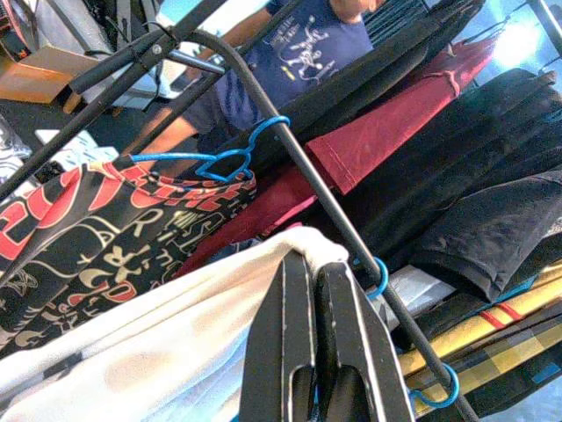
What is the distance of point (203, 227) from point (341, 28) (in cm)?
69.9

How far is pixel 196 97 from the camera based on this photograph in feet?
2.260

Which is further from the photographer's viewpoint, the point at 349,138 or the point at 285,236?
the point at 349,138

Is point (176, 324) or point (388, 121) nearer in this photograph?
point (176, 324)

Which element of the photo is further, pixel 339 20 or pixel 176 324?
pixel 339 20

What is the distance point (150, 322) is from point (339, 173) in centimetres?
39.3

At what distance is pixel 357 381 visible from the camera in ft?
0.224

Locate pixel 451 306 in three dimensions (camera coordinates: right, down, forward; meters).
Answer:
(0.233, 0.134, 0.493)

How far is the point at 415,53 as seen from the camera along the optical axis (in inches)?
19.78

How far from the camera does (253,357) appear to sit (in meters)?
0.072

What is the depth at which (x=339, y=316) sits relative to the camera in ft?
0.252

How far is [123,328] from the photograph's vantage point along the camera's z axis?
0.124m

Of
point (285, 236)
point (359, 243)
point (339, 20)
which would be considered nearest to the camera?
point (285, 236)

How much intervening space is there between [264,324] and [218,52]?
0.381 meters

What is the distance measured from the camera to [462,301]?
49.2 cm

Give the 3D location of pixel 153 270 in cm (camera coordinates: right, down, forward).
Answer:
(-17.2, 8.1, 47.3)

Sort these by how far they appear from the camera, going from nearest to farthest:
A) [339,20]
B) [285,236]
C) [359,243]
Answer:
1. [285,236]
2. [359,243]
3. [339,20]

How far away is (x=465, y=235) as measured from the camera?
46.5 cm

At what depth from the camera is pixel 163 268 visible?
49.2cm

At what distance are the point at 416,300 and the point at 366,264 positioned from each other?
0.147m

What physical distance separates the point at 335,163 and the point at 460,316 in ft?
0.890

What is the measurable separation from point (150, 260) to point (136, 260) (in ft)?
0.070

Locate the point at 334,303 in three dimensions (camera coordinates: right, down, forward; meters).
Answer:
(0.011, 0.021, 0.080)
